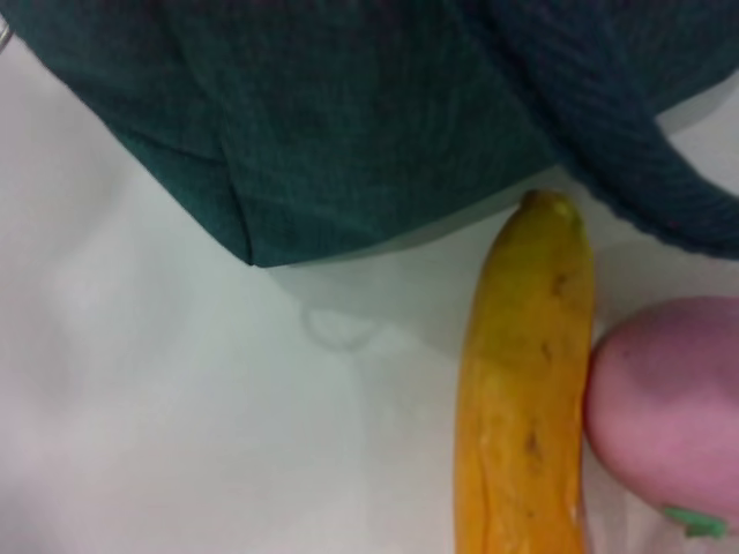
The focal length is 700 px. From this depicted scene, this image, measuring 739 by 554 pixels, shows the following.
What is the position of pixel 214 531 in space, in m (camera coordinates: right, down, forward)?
(-0.053, 0.083, 0.231)

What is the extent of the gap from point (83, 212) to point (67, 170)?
0.063 feet

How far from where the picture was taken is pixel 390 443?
0.763 ft

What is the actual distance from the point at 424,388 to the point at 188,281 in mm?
93

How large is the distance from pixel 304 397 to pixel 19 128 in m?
0.156

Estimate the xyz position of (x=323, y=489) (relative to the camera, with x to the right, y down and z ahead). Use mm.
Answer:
(-18, 70, 232)

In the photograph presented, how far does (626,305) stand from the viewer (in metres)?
0.234

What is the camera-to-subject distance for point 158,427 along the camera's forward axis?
0.242 meters

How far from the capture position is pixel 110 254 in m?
0.259

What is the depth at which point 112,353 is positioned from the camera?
24.9 centimetres

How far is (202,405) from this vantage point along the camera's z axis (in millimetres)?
242

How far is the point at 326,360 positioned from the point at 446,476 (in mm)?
56

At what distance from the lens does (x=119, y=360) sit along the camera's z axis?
24.9cm

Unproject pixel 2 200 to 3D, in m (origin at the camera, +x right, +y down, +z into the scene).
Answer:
(-0.142, -0.030, 0.268)

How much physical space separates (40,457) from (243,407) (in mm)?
71

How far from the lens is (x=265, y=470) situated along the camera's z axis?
0.235 metres

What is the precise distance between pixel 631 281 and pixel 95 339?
188mm

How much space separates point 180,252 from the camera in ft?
0.842
